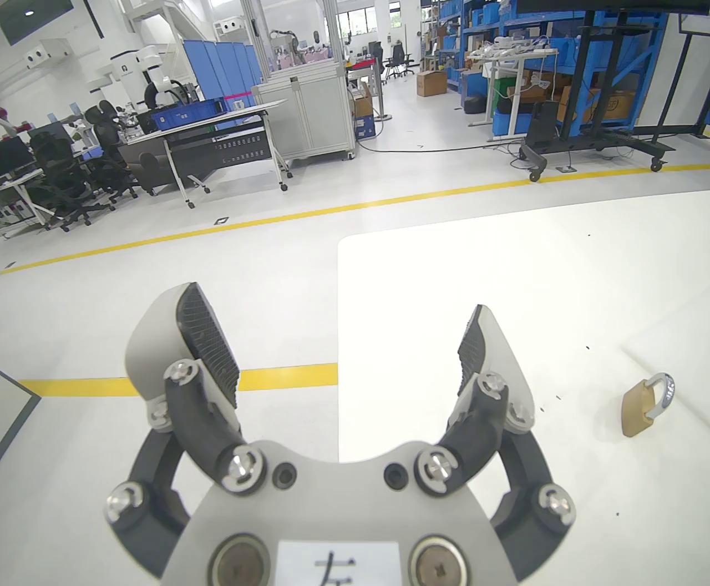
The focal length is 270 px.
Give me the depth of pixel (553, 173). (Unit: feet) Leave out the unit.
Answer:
6.5
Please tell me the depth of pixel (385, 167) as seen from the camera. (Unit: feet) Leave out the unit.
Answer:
8.8
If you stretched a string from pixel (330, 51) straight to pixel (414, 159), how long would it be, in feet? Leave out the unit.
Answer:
4.4
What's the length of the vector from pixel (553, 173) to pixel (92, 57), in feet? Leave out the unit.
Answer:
25.0
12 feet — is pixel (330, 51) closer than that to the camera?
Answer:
yep
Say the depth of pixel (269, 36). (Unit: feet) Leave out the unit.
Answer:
8.3
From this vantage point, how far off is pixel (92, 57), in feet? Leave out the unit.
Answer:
14.2
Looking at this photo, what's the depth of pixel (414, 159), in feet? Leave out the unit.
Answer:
8.8
